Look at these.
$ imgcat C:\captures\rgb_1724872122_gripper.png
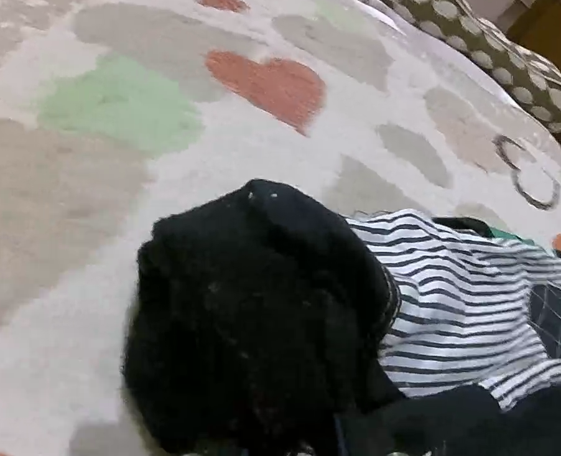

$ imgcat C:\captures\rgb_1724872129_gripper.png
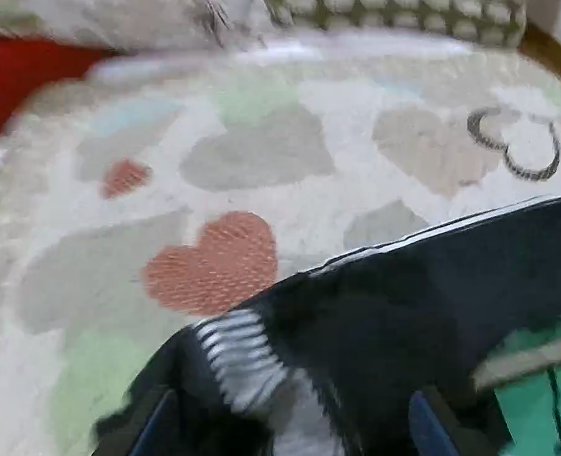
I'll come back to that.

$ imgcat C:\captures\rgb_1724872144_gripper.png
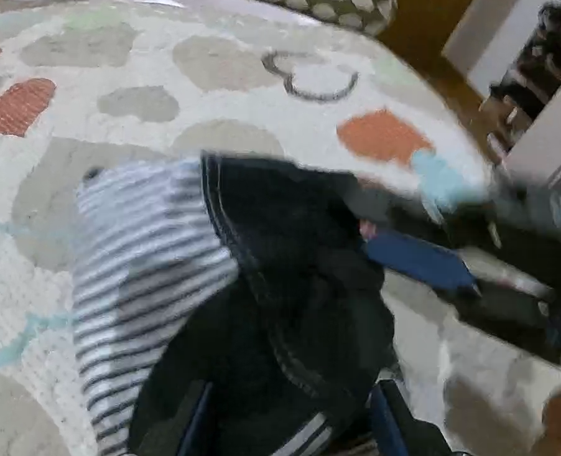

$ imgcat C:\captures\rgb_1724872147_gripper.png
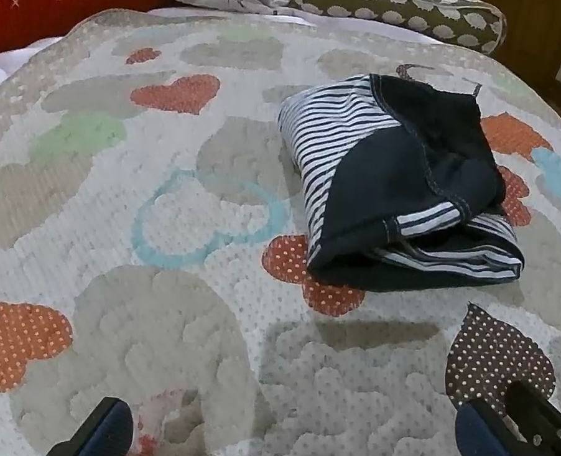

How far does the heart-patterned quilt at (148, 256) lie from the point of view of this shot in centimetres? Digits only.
21.1
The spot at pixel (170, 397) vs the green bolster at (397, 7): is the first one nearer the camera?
Yes
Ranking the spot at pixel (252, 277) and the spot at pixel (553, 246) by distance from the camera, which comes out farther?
spot at pixel (553, 246)
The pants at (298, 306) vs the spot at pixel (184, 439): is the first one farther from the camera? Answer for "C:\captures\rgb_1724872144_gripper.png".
Yes
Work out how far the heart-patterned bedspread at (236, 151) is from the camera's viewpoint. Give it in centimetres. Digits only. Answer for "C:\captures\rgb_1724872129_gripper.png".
32.0
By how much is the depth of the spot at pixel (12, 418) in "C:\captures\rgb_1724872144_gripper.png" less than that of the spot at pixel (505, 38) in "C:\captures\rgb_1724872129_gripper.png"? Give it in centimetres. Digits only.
36.7
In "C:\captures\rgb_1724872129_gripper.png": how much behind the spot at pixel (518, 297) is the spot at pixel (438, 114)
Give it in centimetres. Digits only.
14.9
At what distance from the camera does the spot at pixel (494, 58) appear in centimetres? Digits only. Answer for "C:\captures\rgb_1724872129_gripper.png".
46.3
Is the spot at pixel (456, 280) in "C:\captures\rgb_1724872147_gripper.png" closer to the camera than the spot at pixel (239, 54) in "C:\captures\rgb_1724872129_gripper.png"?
Yes
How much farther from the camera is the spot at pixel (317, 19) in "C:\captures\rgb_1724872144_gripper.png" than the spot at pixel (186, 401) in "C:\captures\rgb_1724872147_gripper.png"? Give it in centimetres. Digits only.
45.5
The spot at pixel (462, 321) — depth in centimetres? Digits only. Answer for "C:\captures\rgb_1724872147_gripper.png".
19.3
